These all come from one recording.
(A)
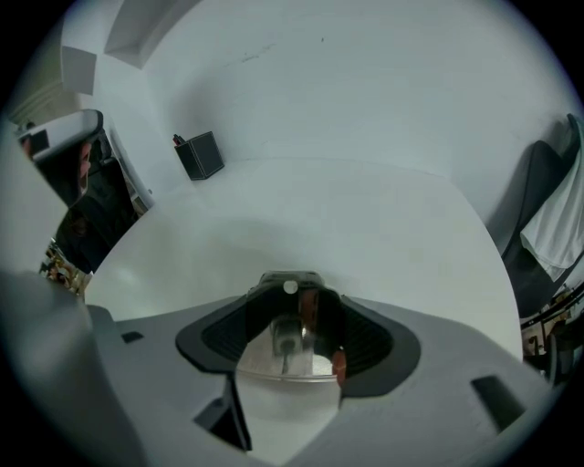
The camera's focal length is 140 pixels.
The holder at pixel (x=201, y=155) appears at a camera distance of 32 cm.
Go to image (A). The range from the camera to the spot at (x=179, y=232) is 23 cm.
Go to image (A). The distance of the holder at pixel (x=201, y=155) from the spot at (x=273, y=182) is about 24 cm.
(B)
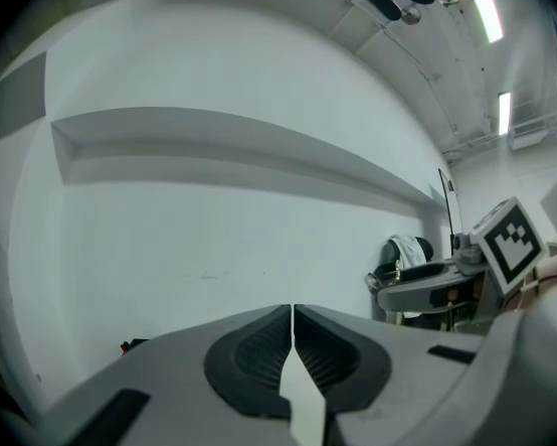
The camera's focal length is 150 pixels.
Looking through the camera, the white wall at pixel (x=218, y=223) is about 46 cm away.
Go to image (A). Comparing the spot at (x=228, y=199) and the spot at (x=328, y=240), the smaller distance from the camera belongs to the spot at (x=328, y=240).
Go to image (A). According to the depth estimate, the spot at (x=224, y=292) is 14 cm from the camera.
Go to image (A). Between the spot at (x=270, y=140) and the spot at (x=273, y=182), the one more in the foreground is the spot at (x=273, y=182).
